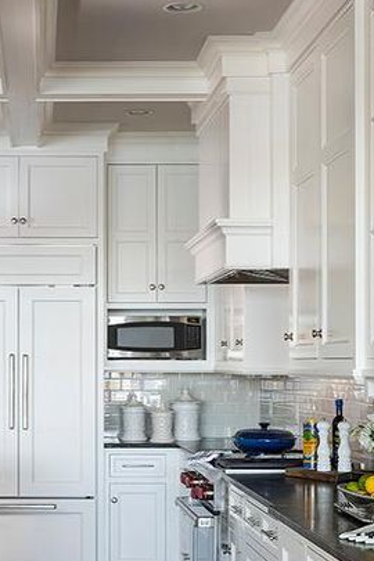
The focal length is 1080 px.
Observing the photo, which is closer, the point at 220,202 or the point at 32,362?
the point at 220,202

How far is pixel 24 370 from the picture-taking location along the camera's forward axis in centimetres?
645

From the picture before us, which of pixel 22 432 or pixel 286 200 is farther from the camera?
pixel 22 432

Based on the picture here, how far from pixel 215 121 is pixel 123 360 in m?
1.98

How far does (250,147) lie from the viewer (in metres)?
4.86

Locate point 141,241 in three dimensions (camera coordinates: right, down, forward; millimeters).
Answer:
(-282, -241, 6765)

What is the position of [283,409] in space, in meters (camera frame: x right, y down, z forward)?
(0.56, 0.75, 6.29)

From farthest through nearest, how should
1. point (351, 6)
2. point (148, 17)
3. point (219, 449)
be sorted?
point (219, 449) > point (148, 17) > point (351, 6)

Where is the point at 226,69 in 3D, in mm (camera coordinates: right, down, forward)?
(174, -933, 4872)

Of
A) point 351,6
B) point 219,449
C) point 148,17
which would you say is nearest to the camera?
point 351,6

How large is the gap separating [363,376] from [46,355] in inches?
125

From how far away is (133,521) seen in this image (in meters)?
6.46

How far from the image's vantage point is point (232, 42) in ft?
15.8

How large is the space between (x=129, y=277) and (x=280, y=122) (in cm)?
217

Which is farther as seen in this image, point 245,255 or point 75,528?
point 75,528

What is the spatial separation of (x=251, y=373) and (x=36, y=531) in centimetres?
188

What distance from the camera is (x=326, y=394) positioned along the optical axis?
5.36m

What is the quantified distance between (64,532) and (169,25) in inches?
127

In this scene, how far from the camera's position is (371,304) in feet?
11.9

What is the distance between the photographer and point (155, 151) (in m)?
6.79

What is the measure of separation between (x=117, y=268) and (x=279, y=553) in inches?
131

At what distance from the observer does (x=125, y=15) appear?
14.7 feet

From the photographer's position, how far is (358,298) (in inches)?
145
